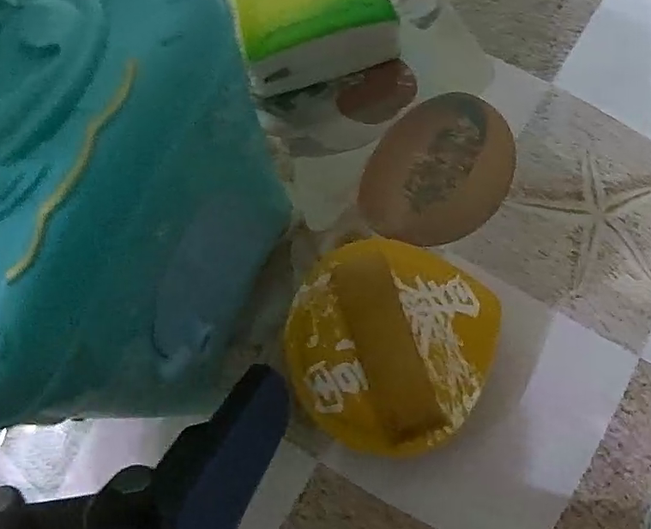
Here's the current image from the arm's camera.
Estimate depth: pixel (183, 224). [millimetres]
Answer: The depth of pixel (183, 224) is 86 millimetres.
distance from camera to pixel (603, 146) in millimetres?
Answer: The depth of pixel (603, 146) is 144 millimetres.
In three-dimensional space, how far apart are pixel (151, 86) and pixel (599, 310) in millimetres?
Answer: The vector from pixel (151, 86) to pixel (599, 310) has a length of 125 millimetres.
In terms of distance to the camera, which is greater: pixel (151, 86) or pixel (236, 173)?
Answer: In this photo, of pixel (151, 86) and pixel (236, 173), the more distant one is pixel (236, 173).
